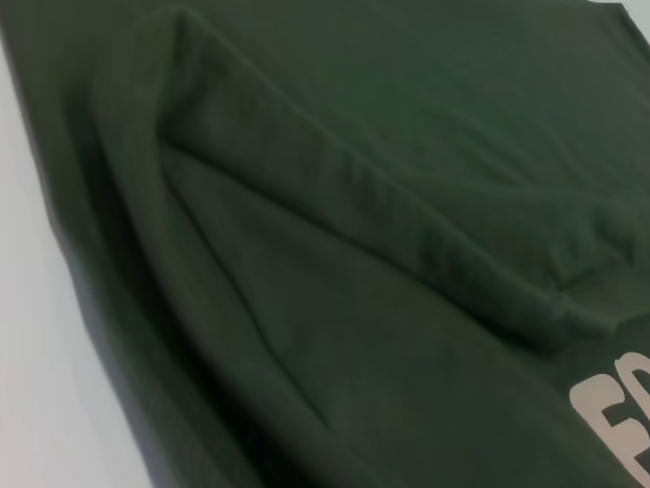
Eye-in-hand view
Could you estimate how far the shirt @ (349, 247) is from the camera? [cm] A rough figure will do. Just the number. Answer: 28
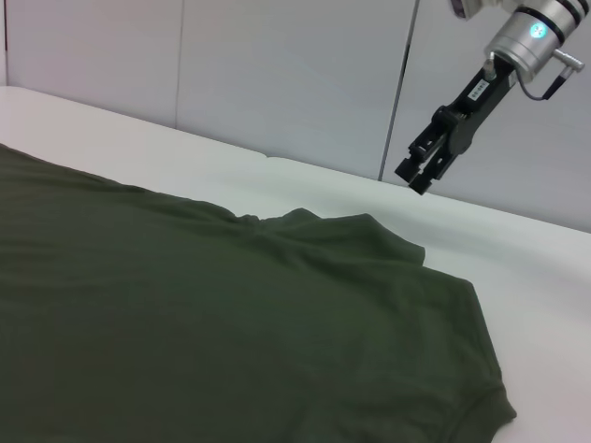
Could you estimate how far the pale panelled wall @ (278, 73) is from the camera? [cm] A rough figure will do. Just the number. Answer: 89
